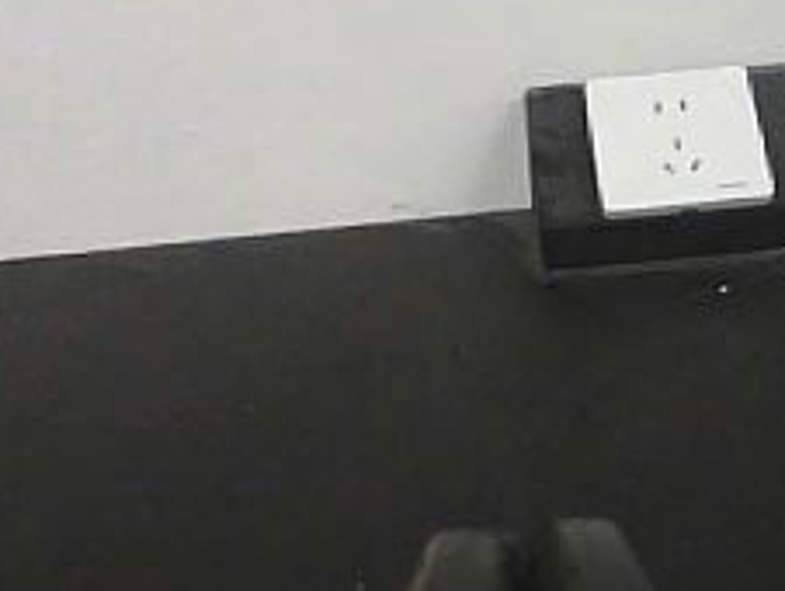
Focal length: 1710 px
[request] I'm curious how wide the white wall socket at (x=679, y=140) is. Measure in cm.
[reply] 8.6 centimeters
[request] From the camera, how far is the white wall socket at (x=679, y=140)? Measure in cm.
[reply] 85.6 centimeters
